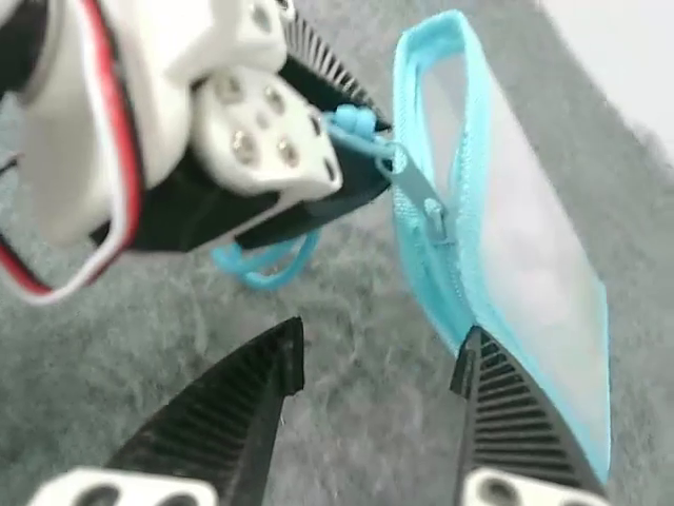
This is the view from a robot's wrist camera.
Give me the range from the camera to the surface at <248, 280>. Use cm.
24.4 centimetres.
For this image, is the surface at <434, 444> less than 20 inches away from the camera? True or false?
True.
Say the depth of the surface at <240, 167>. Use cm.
7.7 centimetres.
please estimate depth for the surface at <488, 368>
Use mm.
110 millimetres.
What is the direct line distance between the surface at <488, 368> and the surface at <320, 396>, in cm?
13.9 centimetres.
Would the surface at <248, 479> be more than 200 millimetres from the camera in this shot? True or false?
False.
